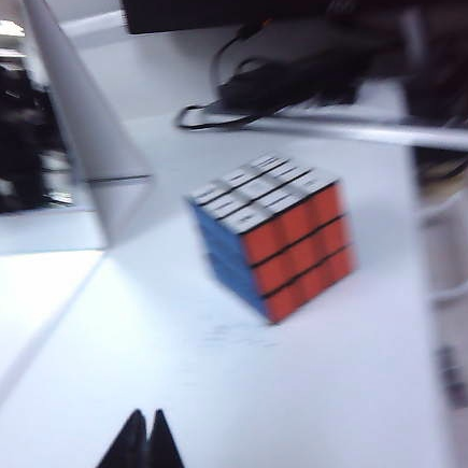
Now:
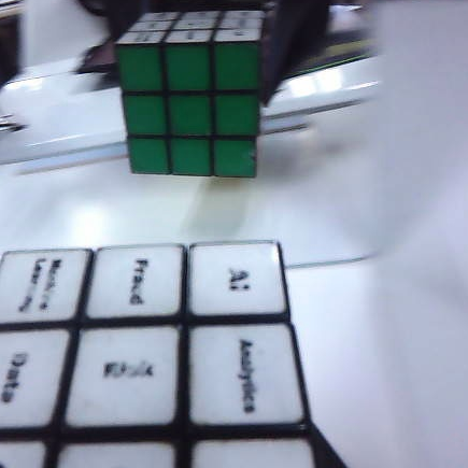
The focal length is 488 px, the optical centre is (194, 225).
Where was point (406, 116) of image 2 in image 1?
[176, 191]
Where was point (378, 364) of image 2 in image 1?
[69, 286]
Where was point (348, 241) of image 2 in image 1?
[100, 242]
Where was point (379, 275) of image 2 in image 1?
[100, 256]
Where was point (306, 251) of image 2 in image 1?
[81, 244]
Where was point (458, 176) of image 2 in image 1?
[170, 219]
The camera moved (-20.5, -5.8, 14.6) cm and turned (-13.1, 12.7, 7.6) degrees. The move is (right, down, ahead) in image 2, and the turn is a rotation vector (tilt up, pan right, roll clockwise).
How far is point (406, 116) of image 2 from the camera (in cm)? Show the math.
Match in image 1: (176, 191)
Lens distortion: small
With the camera's turn undone = (176, 191) rotated by (13.1, -12.7, -7.6) degrees = (49, 82)
Shift in x = 49 - 406 = -357 px
Pixels from centre = 49 - 194 = -145 px
Depth = (focal length * move right - pixels from centre * move ahead) / shift = (488 * (-20.5) - (-145) * 14.6) / (-357) = (-10004 - (-2117)) / (-357) = -7887 / (-357) = 22.1 cm
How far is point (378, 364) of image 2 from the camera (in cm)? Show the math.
Match in image 1: (69, 286)
Lens distortion: small
With the camera's turn undone = (69, 286) rotated by (13.1, -12.7, -7.6) degrees = (-52, 199)
Shift in x = -52 - 378 = -430 px
Pixels from centre = -52 - 194 = -246 px
Depth = (focal length * move right - pixels from centre * move ahead) / shift = (488 * (-20.5) - (-246) * 14.6) / (-430) = (-10004 - (-3591.6)) / (-430) = -6412.4 / (-430) = 14.9 cm
